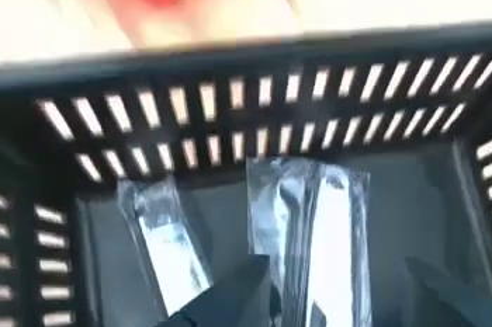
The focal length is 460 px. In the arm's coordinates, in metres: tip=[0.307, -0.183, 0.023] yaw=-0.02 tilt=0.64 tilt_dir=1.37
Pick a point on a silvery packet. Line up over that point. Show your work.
Silvery packet: pixel (311, 236)
Going straight down, the gripper lands at: (330, 279)
Offset right in the picture ~ -0.005 m
Offset up in the picture ~ 0.012 m
Picture right, in the arm's axes = (cos(yaw), sin(yaw)) = (cos(-0.02), sin(-0.02)) = (1.000, -0.020)
Picture up, in the arm's axes = (-sin(yaw), cos(yaw)) = (0.020, 1.000)
Move = offset right * picture right + offset up * picture up = -0.005 * (1.000, -0.020) + 0.012 * (0.020, 1.000) = (-0.005, 0.012) m
New position = tip + move = (0.307, -0.183) + (-0.005, 0.012) = (0.302, -0.171) m
Distance to move = sqrt((-0.005)**2 + 0.012**2) = 0.013 m
Already lined up (within 0.02 m)? 0.013 < 0.02, so yes
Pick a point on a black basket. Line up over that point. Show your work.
Black basket: pixel (277, 96)
Going straight down, the gripper lands at: (330, 279)
Offset right in the picture ~ -0.018 m
Offset up in the picture ~ 0.042 m
Picture right, in the arm's axes = (cos(yaw), sin(yaw)) = (cos(-0.02), sin(-0.02)) = (1.000, -0.020)
Picture up, in the arm's axes = (-sin(yaw), cos(yaw)) = (0.020, 1.000)
Move = offset right * picture right + offset up * picture up = -0.018 * (1.000, -0.020) + 0.042 * (0.020, 1.000) = (-0.017, 0.042) m
New position = tip + move = (0.307, -0.183) + (-0.017, 0.042) = (0.290, -0.141) m
Distance to move = sqrt((-0.017)**2 + 0.042**2) = 0.045 m
Already lined up (within 0.02 m)? 0.045 >= 0.02, so no
